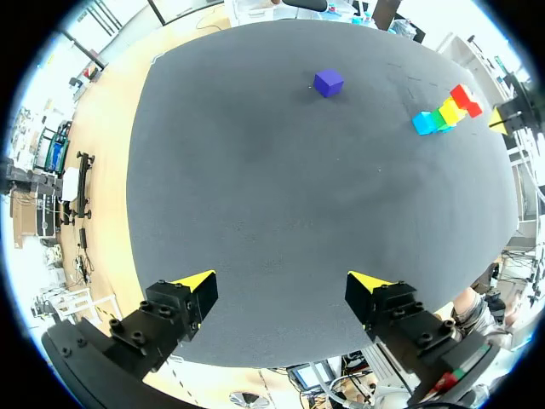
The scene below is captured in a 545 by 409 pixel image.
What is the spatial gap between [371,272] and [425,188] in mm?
155

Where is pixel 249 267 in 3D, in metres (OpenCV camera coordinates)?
(-0.038, 0.073, 0.213)

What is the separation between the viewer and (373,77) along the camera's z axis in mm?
227

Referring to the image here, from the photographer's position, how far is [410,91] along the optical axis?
0.735 feet

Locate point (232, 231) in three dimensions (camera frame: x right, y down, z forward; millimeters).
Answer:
(-61, 29, 217)

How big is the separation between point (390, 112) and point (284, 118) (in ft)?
0.58

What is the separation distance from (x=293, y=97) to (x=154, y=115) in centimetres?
24.9

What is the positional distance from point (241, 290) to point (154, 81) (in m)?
0.45

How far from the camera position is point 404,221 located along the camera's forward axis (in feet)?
0.69

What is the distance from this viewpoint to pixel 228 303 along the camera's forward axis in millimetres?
211

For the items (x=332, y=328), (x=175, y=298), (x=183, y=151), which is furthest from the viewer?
(x=183, y=151)

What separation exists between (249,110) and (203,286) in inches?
9.09

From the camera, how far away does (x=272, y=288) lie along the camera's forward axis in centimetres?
21.0

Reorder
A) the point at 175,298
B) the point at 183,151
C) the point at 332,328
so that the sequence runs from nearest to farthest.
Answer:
the point at 175,298 < the point at 332,328 < the point at 183,151

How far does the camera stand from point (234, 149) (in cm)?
22.4

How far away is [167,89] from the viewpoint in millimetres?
238

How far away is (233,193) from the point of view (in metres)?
0.22

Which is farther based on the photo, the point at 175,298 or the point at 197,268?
the point at 197,268

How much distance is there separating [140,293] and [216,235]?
19.8 cm

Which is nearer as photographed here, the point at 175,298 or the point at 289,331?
the point at 175,298

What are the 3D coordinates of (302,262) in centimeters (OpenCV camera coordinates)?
(2.7, 6.5, 21.1)

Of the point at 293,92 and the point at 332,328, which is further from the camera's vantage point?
the point at 293,92

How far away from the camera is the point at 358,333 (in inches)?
7.88
